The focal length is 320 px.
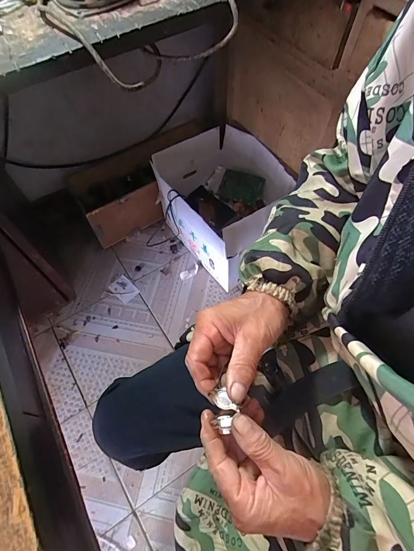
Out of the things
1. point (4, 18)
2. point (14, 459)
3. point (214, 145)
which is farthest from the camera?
point (214, 145)

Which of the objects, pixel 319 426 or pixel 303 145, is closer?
pixel 319 426

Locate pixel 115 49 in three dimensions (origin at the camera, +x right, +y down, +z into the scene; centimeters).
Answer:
(-11.3, -27.8, 39.4)

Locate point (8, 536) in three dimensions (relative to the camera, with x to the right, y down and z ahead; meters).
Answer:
(-0.109, 0.143, 0.176)

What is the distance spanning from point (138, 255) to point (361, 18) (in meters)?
0.963

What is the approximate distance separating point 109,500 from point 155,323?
51.2 cm

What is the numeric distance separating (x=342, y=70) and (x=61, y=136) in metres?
0.879

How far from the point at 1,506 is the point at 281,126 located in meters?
1.024

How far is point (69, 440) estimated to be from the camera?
934 mm

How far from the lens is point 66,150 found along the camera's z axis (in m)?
1.178

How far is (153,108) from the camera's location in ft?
4.141

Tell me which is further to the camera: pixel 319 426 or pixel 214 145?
pixel 214 145

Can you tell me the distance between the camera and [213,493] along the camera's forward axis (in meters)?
0.449

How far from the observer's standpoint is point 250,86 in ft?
3.173

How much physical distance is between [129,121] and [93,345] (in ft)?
2.803

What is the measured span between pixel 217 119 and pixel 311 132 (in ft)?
1.859

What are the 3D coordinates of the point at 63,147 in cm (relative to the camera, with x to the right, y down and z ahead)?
(-51.7, -46.2, 115.2)

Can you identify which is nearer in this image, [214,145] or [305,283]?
[305,283]

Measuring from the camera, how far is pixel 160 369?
0.538 metres

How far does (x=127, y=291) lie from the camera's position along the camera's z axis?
1195mm

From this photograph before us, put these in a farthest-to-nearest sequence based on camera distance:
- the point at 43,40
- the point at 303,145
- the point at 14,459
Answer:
the point at 303,145 > the point at 43,40 > the point at 14,459

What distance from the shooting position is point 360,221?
0.286 m

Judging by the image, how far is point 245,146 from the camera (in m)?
1.124
